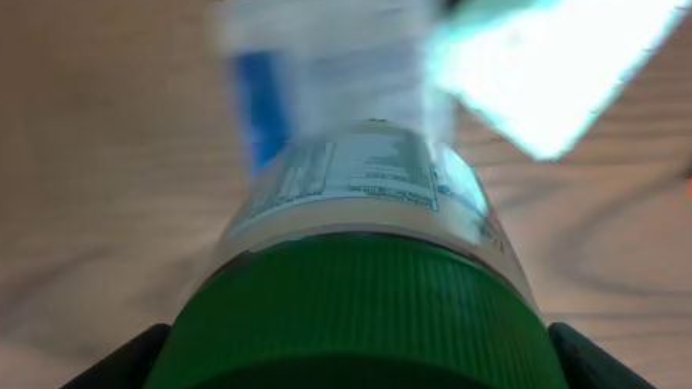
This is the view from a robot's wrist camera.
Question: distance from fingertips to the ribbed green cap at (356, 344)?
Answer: about 38 millimetres

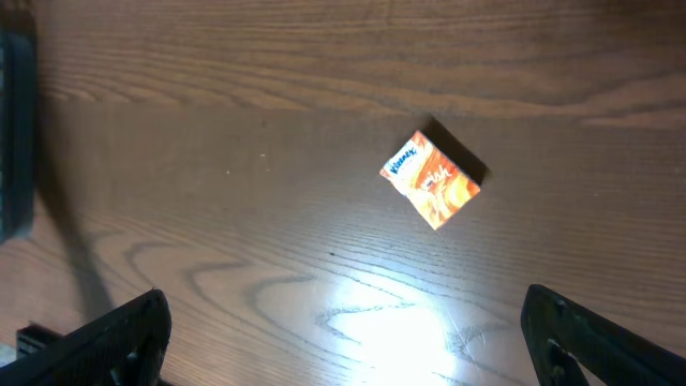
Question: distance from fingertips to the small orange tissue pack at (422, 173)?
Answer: about 218 millimetres

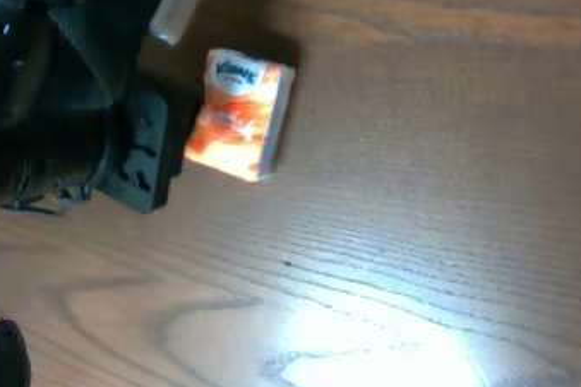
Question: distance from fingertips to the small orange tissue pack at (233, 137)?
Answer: about 260 millimetres

